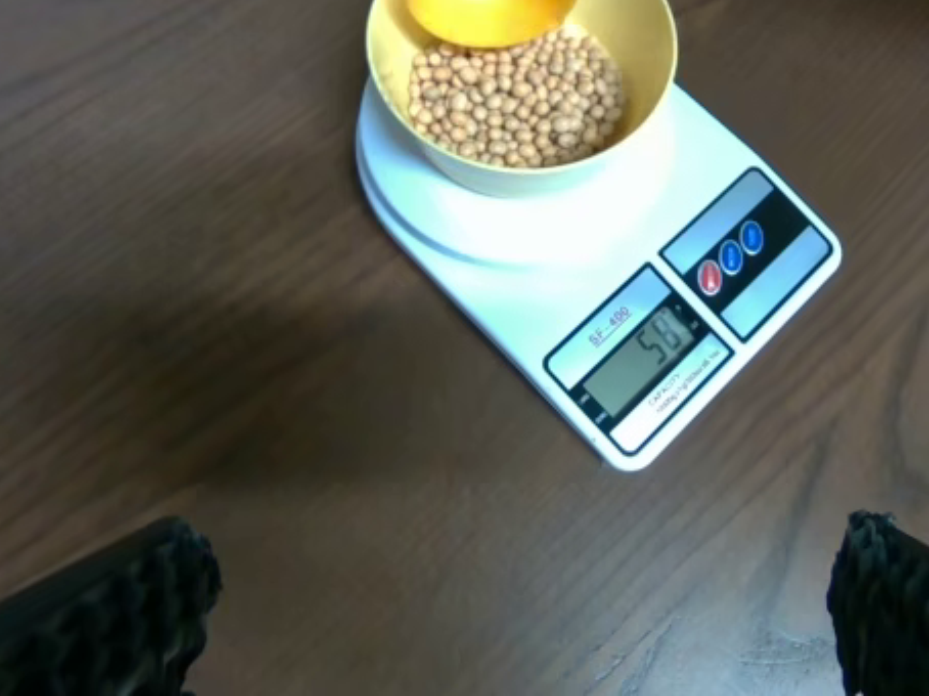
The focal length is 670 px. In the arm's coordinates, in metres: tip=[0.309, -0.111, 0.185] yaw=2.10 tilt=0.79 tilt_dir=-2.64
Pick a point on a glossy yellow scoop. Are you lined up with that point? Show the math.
Glossy yellow scoop: at (485, 3)
Spot straight below the gripper: (511, 561)
Offset right in the image ~ -0.015 m
Offset up in the image ~ 0.209 m
Image right, in the arm's axes = (cos(yaw), sin(yaw)) = (cos(2.10), sin(2.10)) = (-0.505, 0.863)
Image up, in the arm's axes = (-sin(yaw), cos(yaw)) = (-0.863, -0.505)
Move = offset right * image right + offset up * image up = -0.015 * (-0.505, 0.863) + 0.209 * (-0.863, -0.505) = (-0.173, -0.118) m
Goal = tip + move = (0.309, -0.111) + (-0.173, -0.118) = (0.136, -0.229) m
Distance to move = sqrt((-0.173)**2 + (-0.118)**2) = 0.209 m
Lined up (within 0.02 m)? 0.209 >= 0.02, so no
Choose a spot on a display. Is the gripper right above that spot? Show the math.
Display: at (653, 349)
Spot straight below the gripper: (511, 561)
Offset right in the image ~ 0.060 m
Offset up in the image ~ 0.088 m
Image right, in the arm's axes = (cos(yaw), sin(yaw)) = (cos(2.10), sin(2.10)) = (-0.505, 0.863)
Image up, in the arm's axes = (-sin(yaw), cos(yaw)) = (-0.863, -0.505)
Move = offset right * image right + offset up * image up = 0.060 * (-0.505, 0.863) + 0.088 * (-0.863, -0.505) = (-0.106, 0.007) m
Goal = tip + move = (0.309, -0.111) + (-0.106, 0.007) = (0.203, -0.104) m
Distance to move = sqrt((-0.106)**2 + 0.007**2) = 0.106 m
Lined up (within 0.02 m)? 0.106 >= 0.02, so no
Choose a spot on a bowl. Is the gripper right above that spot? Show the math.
Bowl: at (621, 13)
Spot straight below the gripper: (511, 561)
Offset right in the image ~ 0.041 m
Offset up in the image ~ 0.217 m
Image right, in the arm's axes = (cos(yaw), sin(yaw)) = (cos(2.10), sin(2.10)) = (-0.505, 0.863)
Image up, in the arm's axes = (-sin(yaw), cos(yaw)) = (-0.863, -0.505)
Move = offset right * image right + offset up * image up = 0.041 * (-0.505, 0.863) + 0.217 * (-0.863, -0.505) = (-0.208, -0.074) m
Goal = tip + move = (0.309, -0.111) + (-0.208, -0.074) = (0.101, -0.185) m
Distance to move = sqrt((-0.208)**2 + (-0.074)**2) = 0.221 m
Lined up (within 0.02 m)? 0.221 >= 0.02, so no
